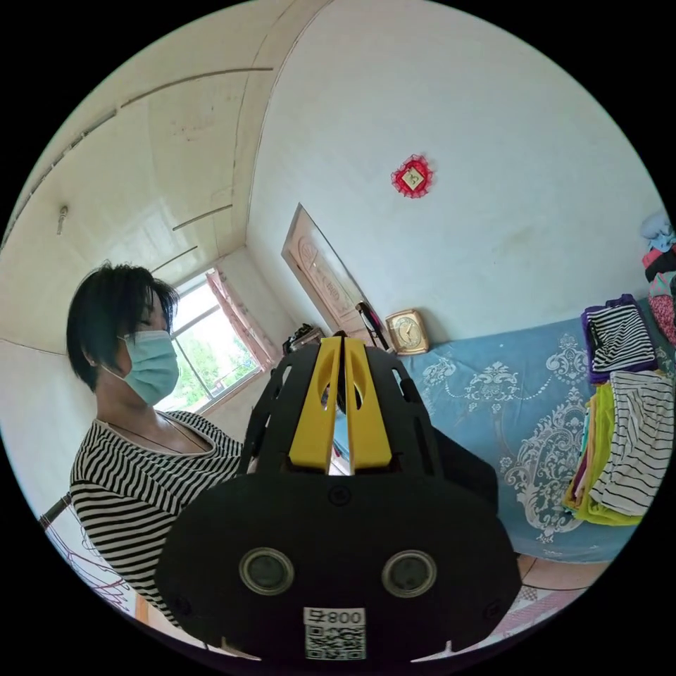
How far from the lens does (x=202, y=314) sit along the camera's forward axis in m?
3.755

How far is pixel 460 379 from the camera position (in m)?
1.045

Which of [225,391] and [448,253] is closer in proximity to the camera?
[448,253]

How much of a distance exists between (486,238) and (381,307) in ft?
4.022

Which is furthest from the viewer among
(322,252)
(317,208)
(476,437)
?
(322,252)

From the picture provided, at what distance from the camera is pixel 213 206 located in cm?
227.2

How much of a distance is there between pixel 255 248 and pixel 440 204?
373.1cm

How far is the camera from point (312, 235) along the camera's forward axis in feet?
7.207

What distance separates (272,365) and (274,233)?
7.979 feet

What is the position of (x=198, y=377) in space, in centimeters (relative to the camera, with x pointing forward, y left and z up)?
(355.0, 300.2, -70.2)

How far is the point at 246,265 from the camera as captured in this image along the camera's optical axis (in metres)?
3.912

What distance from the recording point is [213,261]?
3661 mm

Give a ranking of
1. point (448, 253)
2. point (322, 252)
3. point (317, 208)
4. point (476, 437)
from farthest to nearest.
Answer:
1. point (322, 252)
2. point (317, 208)
3. point (448, 253)
4. point (476, 437)

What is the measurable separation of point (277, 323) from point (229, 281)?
4.661ft

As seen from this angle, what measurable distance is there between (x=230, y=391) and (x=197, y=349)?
1207 mm

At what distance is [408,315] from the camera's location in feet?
5.495

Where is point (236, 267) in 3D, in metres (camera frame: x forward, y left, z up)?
(3.832, 2.270, 1.668)

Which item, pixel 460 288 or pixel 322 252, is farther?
pixel 322 252

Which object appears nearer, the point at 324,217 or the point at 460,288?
the point at 460,288

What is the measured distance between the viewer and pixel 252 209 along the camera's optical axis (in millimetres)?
2823

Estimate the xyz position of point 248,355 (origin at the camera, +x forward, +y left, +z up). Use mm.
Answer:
(4001, 1949, -241)

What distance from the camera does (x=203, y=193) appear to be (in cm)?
189.5

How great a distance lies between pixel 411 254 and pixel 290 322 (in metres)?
3.175
